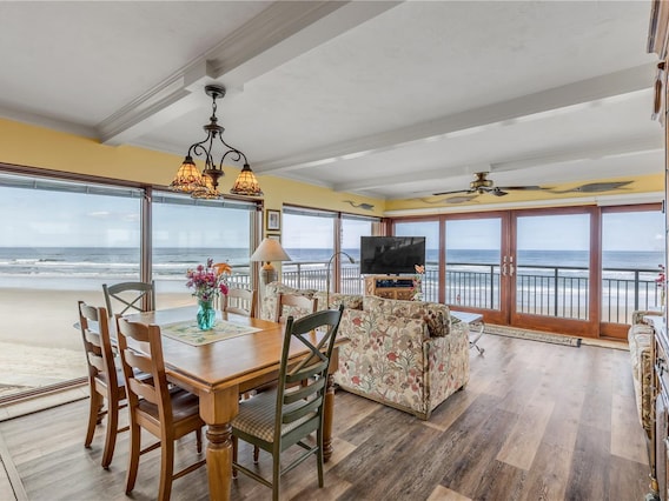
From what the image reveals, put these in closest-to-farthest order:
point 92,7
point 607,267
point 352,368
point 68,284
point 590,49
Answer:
point 92,7 → point 590,49 → point 352,368 → point 68,284 → point 607,267

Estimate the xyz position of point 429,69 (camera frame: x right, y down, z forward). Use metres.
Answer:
(0.58, -1.12, 2.20)

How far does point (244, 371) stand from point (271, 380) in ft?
0.83

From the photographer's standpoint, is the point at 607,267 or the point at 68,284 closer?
the point at 68,284

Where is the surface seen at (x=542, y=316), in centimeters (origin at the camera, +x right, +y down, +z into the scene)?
(337, 108, 584)

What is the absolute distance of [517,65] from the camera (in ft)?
7.05

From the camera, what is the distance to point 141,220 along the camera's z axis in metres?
3.70

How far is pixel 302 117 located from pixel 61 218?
2531 millimetres

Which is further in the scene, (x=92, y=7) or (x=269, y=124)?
(x=269, y=124)

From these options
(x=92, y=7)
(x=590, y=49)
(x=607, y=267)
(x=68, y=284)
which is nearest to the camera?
(x=92, y=7)

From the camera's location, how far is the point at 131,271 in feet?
12.1

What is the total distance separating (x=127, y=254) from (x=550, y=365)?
491 cm

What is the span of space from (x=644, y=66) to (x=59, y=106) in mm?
4058

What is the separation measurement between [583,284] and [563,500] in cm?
471

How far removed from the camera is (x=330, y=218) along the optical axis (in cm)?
642

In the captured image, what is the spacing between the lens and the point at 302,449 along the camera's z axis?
7.75 ft

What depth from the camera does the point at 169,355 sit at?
1810 mm

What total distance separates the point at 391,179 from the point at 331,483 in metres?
4.35

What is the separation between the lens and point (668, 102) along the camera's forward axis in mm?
1615

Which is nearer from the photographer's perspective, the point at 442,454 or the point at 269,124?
the point at 442,454

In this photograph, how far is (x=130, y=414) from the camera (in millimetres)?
1885

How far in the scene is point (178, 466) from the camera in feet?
6.98

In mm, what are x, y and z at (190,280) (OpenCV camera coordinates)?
(-959, 199, 2273)
